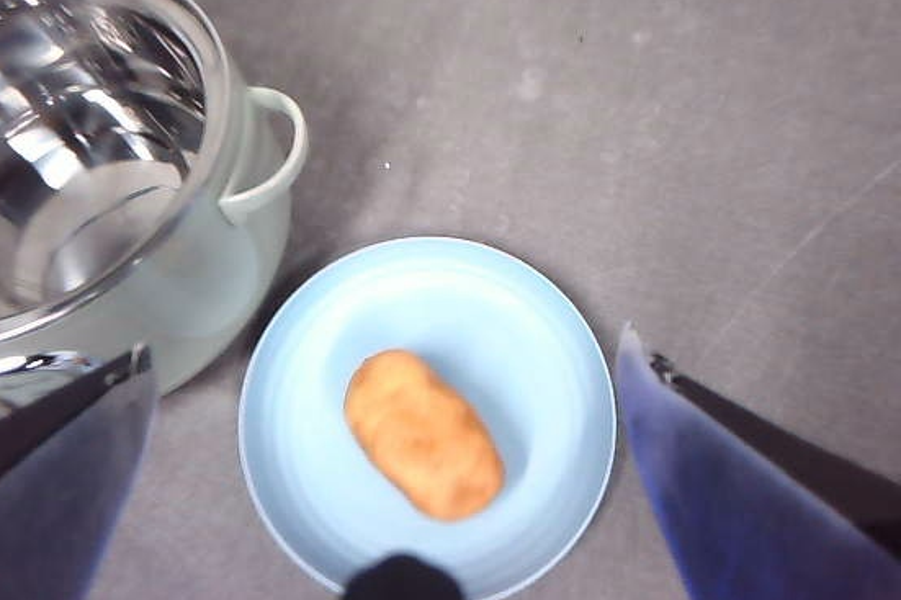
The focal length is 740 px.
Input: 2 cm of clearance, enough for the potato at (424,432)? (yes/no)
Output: no
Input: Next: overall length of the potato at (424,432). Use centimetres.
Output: It measures roughly 9.1 cm.
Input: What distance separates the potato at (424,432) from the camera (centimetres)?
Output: Close to 35.4 cm.
